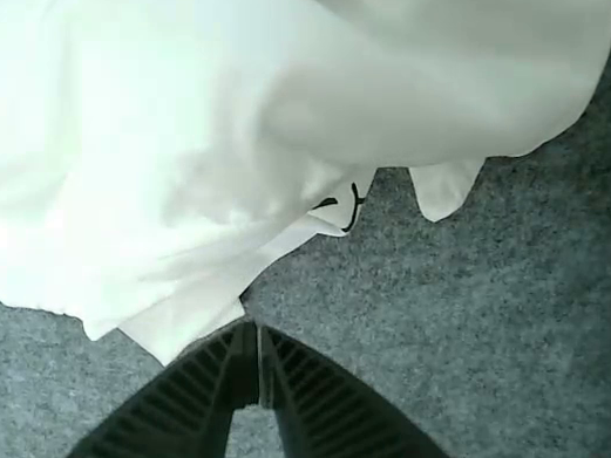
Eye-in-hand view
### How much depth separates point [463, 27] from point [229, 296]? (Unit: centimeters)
4.9

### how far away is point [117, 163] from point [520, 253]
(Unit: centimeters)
14.7

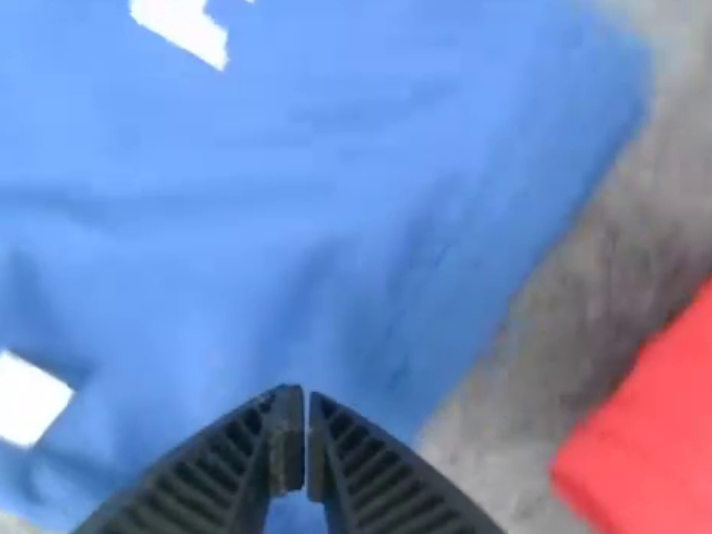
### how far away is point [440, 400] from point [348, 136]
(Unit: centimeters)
6.4

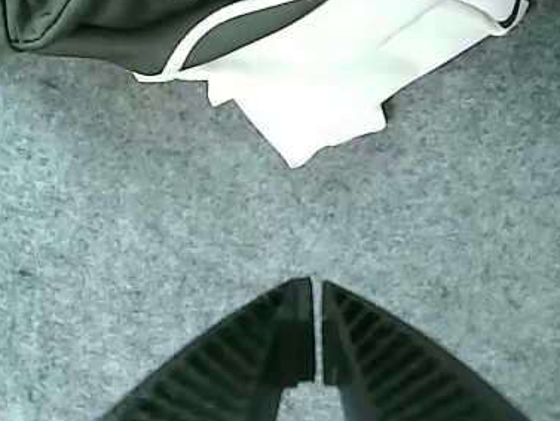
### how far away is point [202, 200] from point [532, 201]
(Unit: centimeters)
12.4

